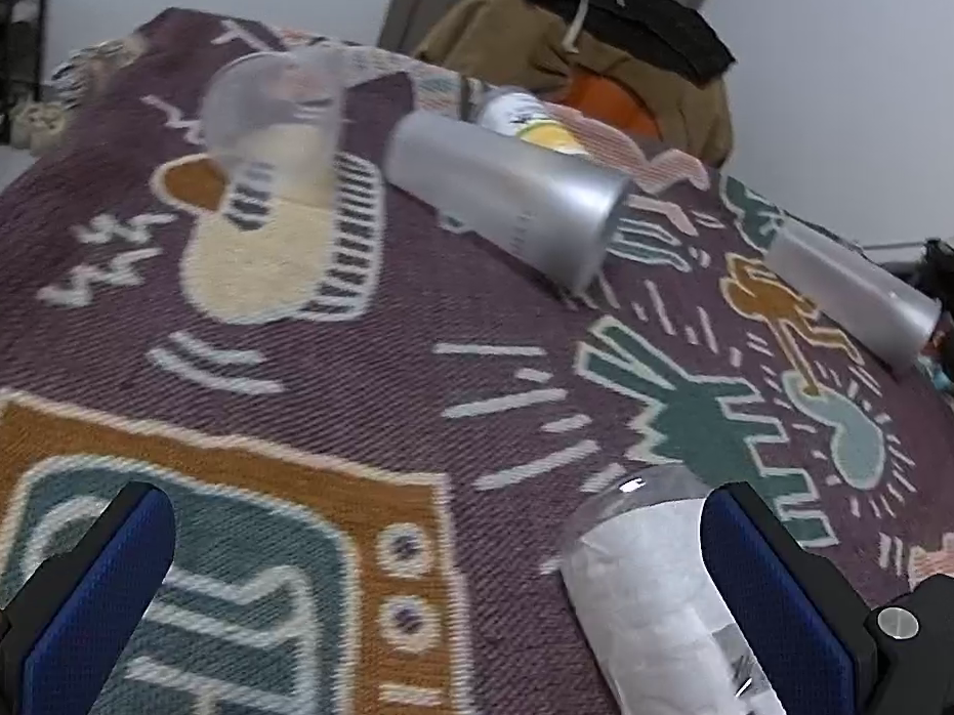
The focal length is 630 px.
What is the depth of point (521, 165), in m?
0.373
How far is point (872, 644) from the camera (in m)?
0.060
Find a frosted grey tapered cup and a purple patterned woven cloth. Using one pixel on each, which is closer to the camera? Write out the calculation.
Frosted grey tapered cup: pixel (544, 207), depth ≈ 35.9 cm
Purple patterned woven cloth: pixel (357, 698), depth ≈ 17.1 cm
Depths: 17.1 < 35.9
Answer: purple patterned woven cloth
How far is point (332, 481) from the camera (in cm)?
23.2
